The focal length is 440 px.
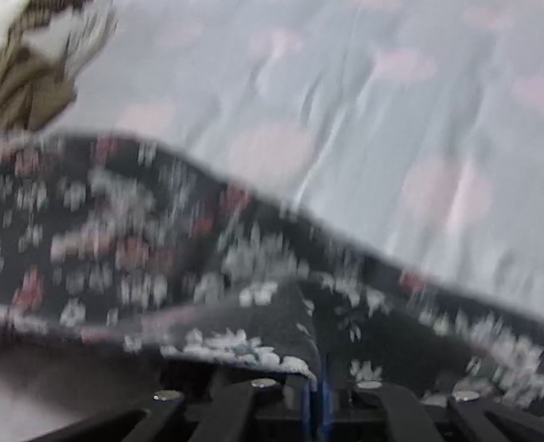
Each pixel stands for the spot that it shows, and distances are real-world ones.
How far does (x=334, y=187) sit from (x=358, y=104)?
0.353ft

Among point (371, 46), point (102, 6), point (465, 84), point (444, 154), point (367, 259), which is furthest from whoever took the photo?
point (102, 6)

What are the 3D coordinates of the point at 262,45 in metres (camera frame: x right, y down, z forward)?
(-0.014, -0.206, 0.491)

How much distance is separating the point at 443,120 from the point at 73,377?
1.159ft

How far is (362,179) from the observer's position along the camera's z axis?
12.86 inches

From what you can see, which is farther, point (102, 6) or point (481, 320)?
point (102, 6)

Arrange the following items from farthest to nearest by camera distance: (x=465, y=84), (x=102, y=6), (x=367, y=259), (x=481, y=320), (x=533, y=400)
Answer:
(x=102, y=6), (x=465, y=84), (x=367, y=259), (x=481, y=320), (x=533, y=400)

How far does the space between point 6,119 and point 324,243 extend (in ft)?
1.321

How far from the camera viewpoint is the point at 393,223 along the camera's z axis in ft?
0.972

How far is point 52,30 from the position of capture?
52.5cm

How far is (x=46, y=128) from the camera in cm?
46.5

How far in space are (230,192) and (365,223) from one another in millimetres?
99

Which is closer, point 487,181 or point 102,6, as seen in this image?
point 487,181

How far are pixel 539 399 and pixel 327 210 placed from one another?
7.50 inches

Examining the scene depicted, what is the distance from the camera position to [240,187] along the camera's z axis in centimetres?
32.6

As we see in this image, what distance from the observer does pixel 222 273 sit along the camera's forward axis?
0.274m

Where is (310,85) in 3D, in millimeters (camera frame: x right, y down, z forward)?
(36, -133, 420)

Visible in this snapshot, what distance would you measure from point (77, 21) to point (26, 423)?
21.08 inches

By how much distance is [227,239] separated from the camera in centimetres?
29.1

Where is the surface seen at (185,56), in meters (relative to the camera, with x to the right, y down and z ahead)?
(-0.107, -0.200, 0.506)

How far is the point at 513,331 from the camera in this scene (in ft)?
0.690

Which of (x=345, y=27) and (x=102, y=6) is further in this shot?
(x=102, y=6)

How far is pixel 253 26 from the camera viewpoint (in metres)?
0.529
